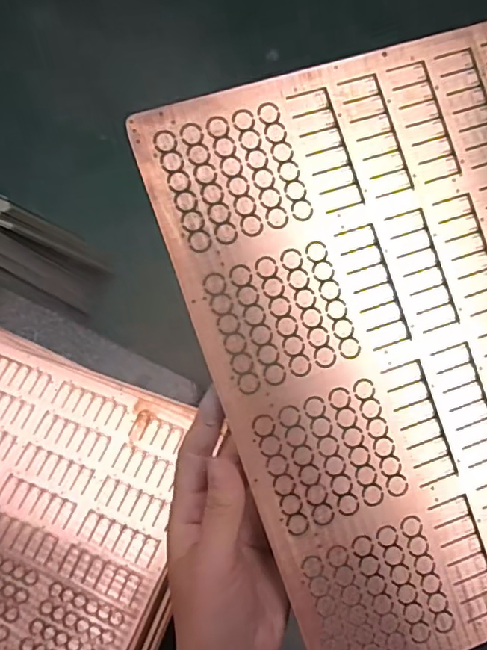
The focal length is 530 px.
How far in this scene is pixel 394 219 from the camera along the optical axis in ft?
0.966

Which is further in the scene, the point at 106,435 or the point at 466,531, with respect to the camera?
the point at 106,435

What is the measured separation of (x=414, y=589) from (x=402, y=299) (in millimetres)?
160

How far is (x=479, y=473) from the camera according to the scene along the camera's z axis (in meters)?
0.282

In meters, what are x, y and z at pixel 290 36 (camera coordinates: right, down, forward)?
(0.172, -0.956, 1.843)

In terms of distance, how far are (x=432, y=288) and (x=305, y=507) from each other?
14.0cm

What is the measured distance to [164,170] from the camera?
0.296 metres

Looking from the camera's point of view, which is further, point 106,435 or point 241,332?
point 106,435

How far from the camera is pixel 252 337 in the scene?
28.9cm

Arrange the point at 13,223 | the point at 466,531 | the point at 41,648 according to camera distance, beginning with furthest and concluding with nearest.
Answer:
the point at 13,223 → the point at 41,648 → the point at 466,531

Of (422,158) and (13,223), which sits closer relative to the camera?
(422,158)

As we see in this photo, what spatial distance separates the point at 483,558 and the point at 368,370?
12.4 centimetres

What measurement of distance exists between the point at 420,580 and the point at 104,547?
0.275 m

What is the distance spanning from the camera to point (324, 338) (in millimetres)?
288

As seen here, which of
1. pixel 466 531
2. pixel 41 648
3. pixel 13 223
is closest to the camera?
pixel 466 531

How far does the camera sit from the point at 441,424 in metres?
0.285

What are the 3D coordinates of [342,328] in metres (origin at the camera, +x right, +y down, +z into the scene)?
(0.056, 0.003, 0.289)

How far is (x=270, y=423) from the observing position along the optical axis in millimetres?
284

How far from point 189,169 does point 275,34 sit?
5.848ft

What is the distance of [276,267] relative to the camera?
29.2 centimetres

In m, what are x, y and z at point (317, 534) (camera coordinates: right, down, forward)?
(0.041, 0.114, 0.278)

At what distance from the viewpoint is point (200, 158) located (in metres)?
0.298

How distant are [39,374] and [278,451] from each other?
0.313 metres
